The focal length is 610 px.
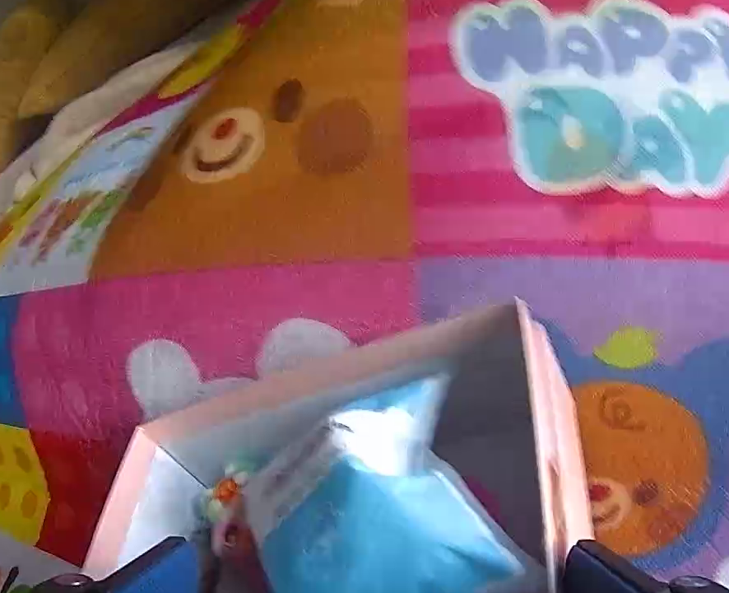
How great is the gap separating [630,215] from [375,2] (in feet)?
0.51

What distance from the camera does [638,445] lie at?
0.22 metres

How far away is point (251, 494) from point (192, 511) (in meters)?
0.10

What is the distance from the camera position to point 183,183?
0.30m

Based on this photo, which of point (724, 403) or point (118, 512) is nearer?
point (724, 403)

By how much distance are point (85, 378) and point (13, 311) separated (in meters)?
0.10

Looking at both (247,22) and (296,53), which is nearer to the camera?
(296,53)

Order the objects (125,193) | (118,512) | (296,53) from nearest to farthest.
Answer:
(118,512)
(296,53)
(125,193)

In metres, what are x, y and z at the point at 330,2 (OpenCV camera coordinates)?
(-0.018, -0.154, 0.294)

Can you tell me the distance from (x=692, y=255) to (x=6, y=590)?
46.8 cm

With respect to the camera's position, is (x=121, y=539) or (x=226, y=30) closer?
(x=121, y=539)

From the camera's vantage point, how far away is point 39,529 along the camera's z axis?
381mm

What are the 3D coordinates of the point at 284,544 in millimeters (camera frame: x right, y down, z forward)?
(-25, 75, 177)

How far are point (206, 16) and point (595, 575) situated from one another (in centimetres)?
89.2

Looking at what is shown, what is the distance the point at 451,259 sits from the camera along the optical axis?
0.848ft

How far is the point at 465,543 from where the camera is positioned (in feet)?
0.49

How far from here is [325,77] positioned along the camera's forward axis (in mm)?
276

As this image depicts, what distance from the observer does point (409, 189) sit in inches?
10.29

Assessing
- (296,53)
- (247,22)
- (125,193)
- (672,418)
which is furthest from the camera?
(247,22)

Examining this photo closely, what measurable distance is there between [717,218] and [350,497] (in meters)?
0.19

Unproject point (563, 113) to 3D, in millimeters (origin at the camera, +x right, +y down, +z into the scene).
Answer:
(82, -79, 242)

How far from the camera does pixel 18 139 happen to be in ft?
2.96

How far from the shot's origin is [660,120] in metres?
0.23
